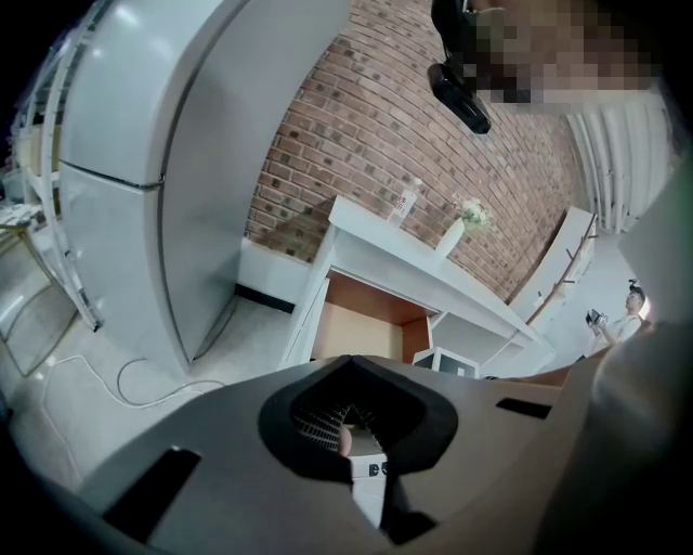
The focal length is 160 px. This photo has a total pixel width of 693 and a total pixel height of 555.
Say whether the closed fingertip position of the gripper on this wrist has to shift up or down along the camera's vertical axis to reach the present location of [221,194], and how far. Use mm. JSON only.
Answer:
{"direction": "up", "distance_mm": 286}

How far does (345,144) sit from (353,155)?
0.057 meters

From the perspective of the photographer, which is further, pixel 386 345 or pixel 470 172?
pixel 470 172

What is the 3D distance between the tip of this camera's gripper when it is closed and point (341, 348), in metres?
0.264

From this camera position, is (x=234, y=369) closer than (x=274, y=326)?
Yes

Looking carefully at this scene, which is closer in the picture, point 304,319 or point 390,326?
point 304,319

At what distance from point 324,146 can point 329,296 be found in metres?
0.634

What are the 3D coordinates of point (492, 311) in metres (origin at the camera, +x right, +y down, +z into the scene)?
(0.339, 0.082, 0.306)

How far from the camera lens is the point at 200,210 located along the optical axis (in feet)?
0.995

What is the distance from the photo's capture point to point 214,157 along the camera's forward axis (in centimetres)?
25.9

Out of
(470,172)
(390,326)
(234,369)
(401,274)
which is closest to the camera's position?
(401,274)

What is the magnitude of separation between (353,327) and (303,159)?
27.25 inches

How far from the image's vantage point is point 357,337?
38.4 cm

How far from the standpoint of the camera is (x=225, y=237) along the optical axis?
0.513 meters

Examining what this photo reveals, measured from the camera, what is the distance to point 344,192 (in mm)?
691

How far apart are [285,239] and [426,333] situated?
0.729 metres

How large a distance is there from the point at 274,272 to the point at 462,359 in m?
0.853

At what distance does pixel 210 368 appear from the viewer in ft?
1.693

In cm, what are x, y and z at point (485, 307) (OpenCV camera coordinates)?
(30.0, 6.6, 29.1)

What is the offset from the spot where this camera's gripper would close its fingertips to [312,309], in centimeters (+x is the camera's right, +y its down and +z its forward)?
(-7.5, 0.9, 19.4)

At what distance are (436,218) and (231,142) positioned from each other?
0.912 meters

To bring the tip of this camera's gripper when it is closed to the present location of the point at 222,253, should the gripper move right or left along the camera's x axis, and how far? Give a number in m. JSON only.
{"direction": "left", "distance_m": 0.482}

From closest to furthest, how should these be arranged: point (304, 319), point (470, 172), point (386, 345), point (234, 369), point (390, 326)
point (304, 319), point (386, 345), point (390, 326), point (234, 369), point (470, 172)

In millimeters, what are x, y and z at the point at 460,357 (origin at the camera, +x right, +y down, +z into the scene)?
(128, 91, 153)

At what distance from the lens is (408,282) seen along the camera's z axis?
0.987 feet

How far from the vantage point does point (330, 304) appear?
1.304 feet

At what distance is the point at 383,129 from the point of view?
0.554m
